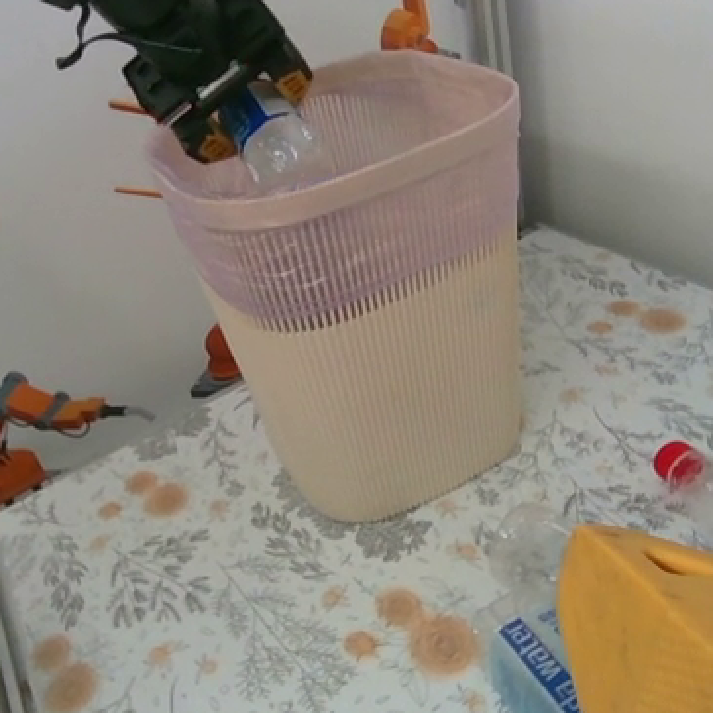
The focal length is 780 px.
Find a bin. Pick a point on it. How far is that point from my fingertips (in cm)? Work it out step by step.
Where the fingertips would meet: at (272, 567), depth ≈ 9.4 cm
Bin: at (364, 287), depth ≈ 48.0 cm
Ahead = object depth − fingertip depth = 48.0 − 9.4 = 38.6 cm
Right of the fingertips ≈ 5.9 cm
Down from the fingertips ≈ -3.3 cm
Total distance = √(ahead² + right² + down²) = √(38.6² + 5.9² + (-3.3)²) = 39.2 cm
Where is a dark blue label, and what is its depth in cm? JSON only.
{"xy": [529, 649], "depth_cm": 43.3}
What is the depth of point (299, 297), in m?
0.480
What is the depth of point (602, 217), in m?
0.932
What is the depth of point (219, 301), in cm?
53.6
